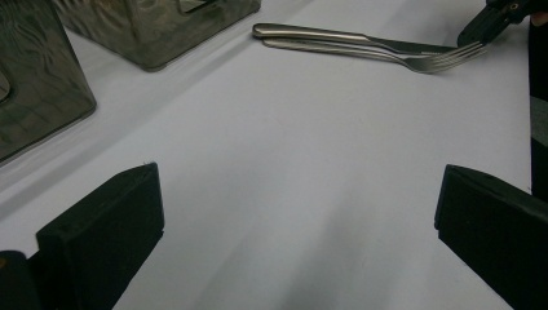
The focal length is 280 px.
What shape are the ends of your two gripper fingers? They are blocky and angular, with flat faces.
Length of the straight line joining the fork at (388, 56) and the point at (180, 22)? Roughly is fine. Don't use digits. eighteen centimetres
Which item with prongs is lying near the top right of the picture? It is a metal fork.
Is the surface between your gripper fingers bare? Yes, there is nothing lying on the surface between them.
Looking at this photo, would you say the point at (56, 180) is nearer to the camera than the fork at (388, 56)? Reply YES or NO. YES
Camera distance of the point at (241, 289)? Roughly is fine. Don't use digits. thirteen centimetres
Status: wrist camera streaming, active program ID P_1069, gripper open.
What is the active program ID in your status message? P_1069
